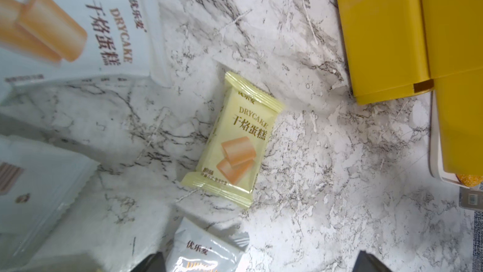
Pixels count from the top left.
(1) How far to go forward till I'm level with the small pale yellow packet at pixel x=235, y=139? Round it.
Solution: Around 7 centimeters to go.
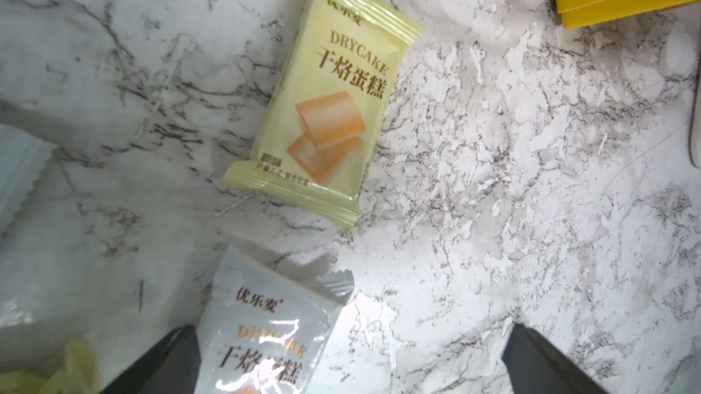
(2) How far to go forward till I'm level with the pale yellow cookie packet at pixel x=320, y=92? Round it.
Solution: Around 5 centimeters to go.
